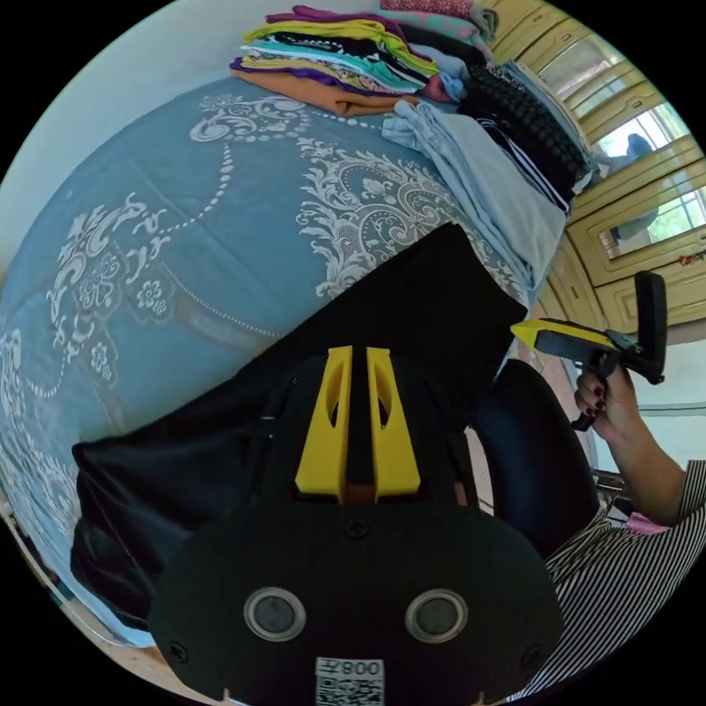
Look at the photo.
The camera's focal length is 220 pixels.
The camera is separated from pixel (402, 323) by 32.9 cm.
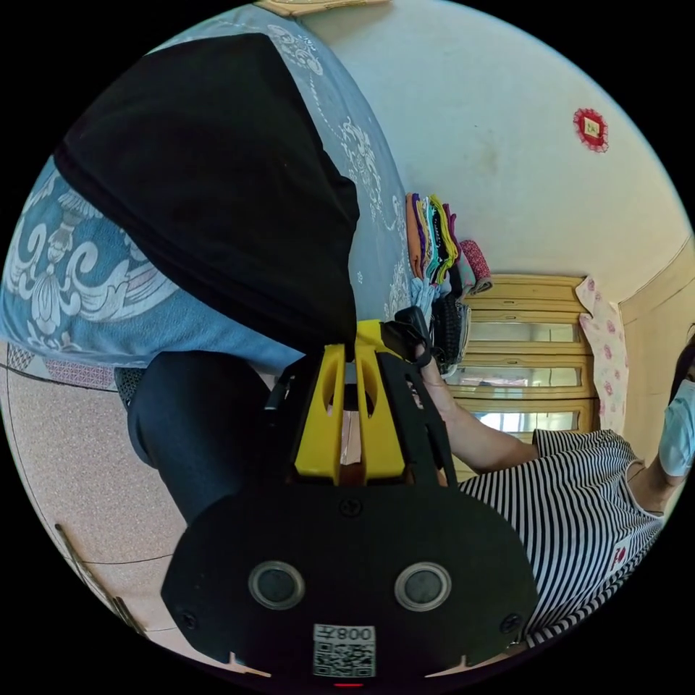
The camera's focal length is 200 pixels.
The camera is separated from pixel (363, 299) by 49.6 cm.
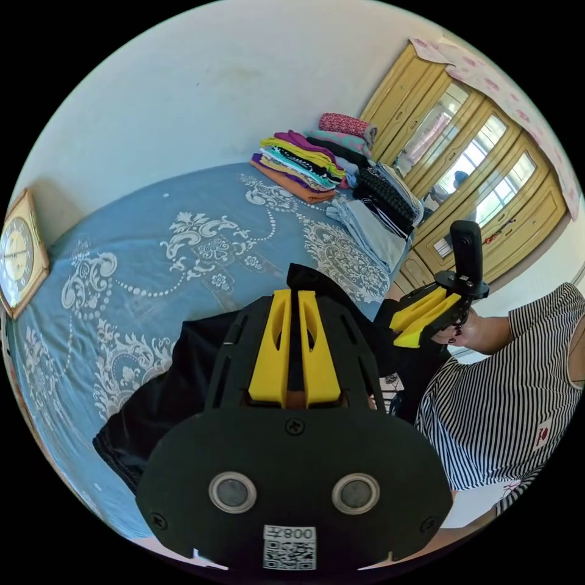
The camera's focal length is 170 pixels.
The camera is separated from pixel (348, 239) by 92.1 cm.
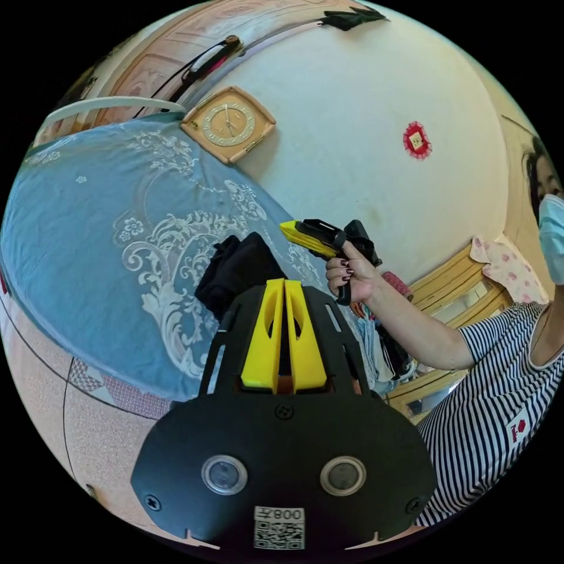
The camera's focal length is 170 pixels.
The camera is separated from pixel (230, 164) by 90.1 cm.
